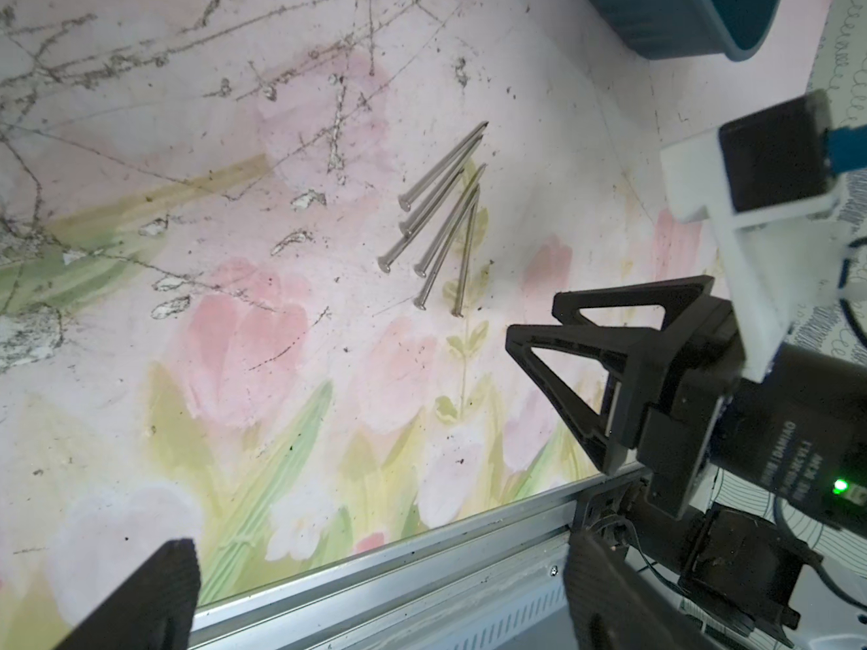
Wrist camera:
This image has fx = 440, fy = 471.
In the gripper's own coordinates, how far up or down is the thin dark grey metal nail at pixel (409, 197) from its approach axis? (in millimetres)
up 34
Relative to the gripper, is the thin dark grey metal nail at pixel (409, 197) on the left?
no
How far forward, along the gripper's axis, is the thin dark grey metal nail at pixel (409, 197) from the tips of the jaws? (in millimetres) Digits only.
173
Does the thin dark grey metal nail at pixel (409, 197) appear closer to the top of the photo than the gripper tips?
yes
